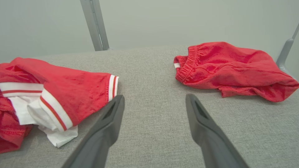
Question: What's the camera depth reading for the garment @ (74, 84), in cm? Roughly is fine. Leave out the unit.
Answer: 22

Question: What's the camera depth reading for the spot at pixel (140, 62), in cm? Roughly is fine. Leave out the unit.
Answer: 36

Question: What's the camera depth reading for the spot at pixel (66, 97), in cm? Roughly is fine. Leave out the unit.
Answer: 20

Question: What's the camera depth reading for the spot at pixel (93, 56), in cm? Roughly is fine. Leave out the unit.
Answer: 40

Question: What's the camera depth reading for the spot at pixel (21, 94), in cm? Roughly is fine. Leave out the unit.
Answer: 19

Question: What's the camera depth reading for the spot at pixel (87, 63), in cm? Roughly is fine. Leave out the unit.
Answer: 37

